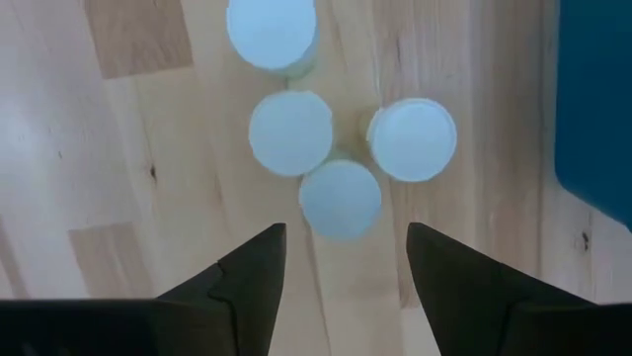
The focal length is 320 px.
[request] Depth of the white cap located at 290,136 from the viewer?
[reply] 10.0 cm or so.
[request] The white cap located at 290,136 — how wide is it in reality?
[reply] Roughly 2.6 cm.
